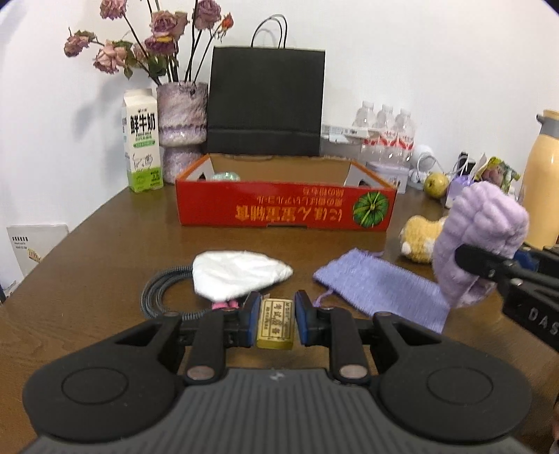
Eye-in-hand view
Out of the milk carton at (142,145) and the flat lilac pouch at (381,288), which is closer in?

The flat lilac pouch.

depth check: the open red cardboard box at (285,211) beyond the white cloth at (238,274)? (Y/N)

Y.

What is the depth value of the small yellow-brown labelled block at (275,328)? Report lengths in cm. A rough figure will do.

13 centimetres.

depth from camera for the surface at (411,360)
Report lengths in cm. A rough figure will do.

6 centimetres.

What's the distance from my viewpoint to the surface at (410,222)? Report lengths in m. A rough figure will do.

0.31 metres.

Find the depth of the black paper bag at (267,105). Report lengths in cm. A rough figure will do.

53 centimetres.

